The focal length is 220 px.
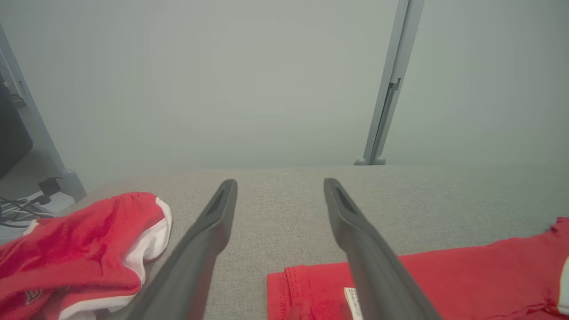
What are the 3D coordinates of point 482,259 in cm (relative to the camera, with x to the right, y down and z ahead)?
(21.0, 11.0, 22.3)

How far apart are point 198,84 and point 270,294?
0.55 meters

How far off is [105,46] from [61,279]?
582 mm

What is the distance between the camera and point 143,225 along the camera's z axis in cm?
24.7

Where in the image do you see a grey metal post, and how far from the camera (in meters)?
(386, 89), 0.665 meters

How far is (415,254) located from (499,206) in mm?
213

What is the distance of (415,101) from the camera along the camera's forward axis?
69.4 cm

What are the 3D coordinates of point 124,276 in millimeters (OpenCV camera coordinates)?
(-143, 109, 192)

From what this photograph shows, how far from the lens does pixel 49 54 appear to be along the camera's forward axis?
0.51m

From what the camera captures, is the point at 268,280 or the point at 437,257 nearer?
the point at 268,280

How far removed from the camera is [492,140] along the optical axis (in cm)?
77.7

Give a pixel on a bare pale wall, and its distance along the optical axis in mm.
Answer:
(222, 80), 597 mm

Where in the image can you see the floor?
(22, 175)

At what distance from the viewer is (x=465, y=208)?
324mm

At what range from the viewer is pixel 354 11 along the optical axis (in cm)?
55.3

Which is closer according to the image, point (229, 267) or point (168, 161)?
point (229, 267)

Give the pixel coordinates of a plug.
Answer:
(50,184)

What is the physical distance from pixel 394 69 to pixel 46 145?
3.480 feet

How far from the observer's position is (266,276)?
0.715 feet

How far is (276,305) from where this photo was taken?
0.639 ft

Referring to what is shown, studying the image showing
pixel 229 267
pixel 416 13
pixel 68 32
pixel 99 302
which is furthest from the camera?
pixel 416 13
